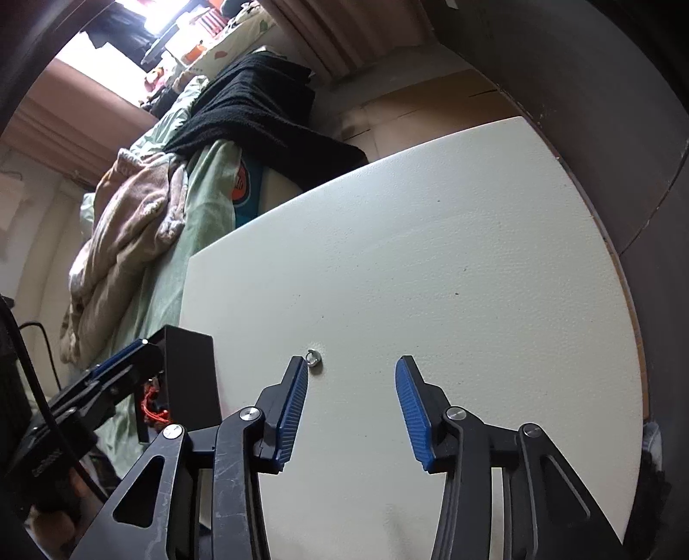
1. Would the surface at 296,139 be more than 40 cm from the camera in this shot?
yes
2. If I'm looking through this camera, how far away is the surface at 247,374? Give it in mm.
approx. 220 mm
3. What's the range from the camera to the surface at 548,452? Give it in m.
approx. 0.053 m
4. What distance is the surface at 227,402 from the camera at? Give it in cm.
approx. 22.3 cm
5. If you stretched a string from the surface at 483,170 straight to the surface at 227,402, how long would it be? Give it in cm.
approx. 30.0 cm
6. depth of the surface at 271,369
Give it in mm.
approx. 209 mm
